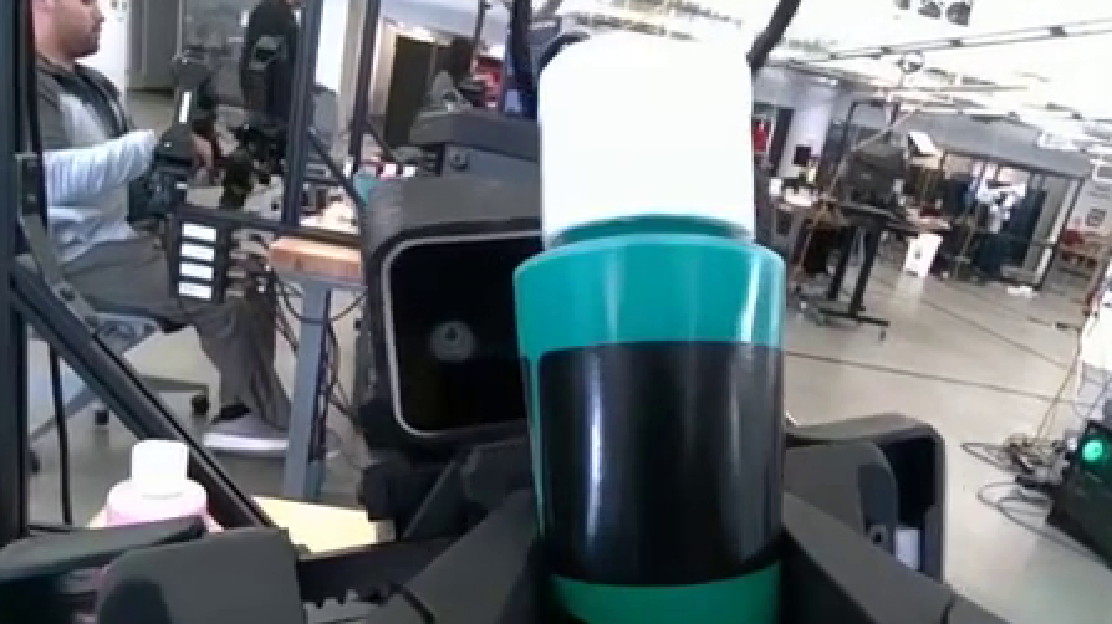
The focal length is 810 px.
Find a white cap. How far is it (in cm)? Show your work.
Position in the image: (645, 98)
Endpoints: (540, 139), (749, 131)
Span in the image = √((749 − 540)² + (139 − 131)²) = 209 px
True span ≈ 2.4 cm
Depth = focal length × true span ÷ span in the image = 810 × 2.4 ÷ 209 = 9.3 cm
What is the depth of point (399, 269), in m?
0.150
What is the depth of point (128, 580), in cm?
11.9
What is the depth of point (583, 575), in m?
0.088
